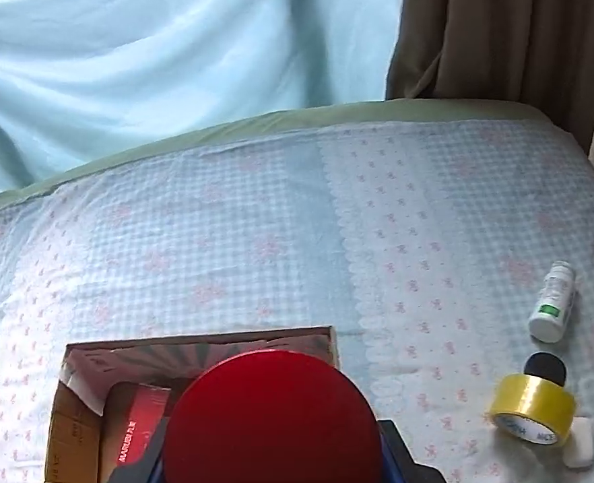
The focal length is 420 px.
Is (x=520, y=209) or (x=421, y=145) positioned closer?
(x=520, y=209)

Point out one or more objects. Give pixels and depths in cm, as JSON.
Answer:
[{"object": "green label", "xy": [554, 302], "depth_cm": 43.5}, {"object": "red carton", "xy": [139, 424], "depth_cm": 41.1}, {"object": "yellow tape roll", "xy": [536, 407], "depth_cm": 32.6}, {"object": "small black cap", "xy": [544, 366], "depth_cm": 38.8}, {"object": "round red-topped metal tin", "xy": [270, 457], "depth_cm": 8.4}, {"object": "small white block", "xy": [580, 445], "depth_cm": 34.5}]

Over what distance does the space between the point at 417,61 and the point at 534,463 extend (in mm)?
758

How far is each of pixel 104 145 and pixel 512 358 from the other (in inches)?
43.28

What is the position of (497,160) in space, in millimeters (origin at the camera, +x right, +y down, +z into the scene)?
(347, -155, 659)

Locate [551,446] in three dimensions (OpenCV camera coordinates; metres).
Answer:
(0.299, 0.216, 0.366)

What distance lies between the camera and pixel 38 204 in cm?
78.6

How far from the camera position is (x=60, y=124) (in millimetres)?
992

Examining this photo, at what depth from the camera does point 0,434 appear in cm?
45.6

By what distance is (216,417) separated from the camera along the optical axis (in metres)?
0.09

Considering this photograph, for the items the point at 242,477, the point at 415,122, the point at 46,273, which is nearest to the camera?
the point at 242,477

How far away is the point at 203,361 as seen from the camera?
17.44 inches

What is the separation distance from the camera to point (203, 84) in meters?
0.98

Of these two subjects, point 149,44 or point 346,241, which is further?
point 149,44

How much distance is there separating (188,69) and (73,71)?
29.7cm

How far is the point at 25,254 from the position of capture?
699 mm

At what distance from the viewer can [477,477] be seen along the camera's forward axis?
36.4cm

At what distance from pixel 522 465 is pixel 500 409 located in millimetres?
92
